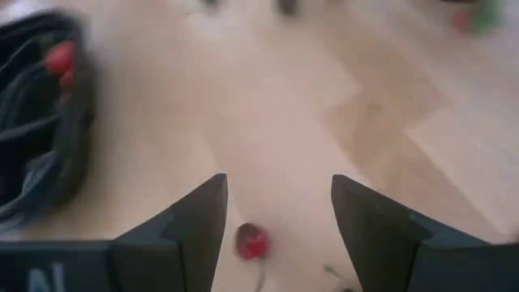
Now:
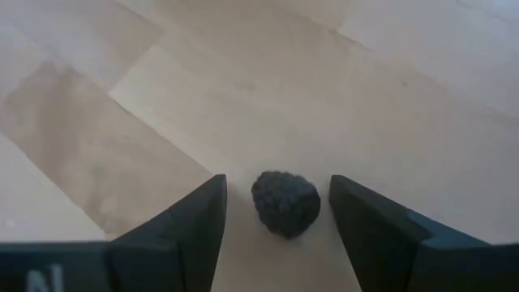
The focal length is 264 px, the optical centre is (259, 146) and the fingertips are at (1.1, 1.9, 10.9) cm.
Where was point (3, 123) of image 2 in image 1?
[326, 125]
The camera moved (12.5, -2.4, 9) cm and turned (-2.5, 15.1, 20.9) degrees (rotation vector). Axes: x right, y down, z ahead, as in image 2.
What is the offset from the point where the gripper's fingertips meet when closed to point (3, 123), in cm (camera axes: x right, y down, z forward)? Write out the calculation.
In image 1: (326, 125)
Lens distortion: small
With the camera's turn undone = (326, 125) rotated by (2.5, -15.1, -20.9) degrees = (243, 105)
Disparity in x = 243 - 3 = 240 px
Pixels from centre = 243 - 259 = -16 px
Depth = (focal length × move right - pixels from centre × move ahead) / disparity = (264 × 12.5 - (-16) × 9) / 240 = (3300 - (-144)) / 240 = 3444 / 240 = 14.3 cm
Right of the camera ≈ -14.1 cm
Down from the camera ≈ -1.3 cm
Offset = (right, down, depth) - fingertips = (-14.1, -1.3, 14.3) - (1.1, 1.9, 10.9) = (-15.2, -3.2, 3.4) cm
Is that point where the fingertips would close? no
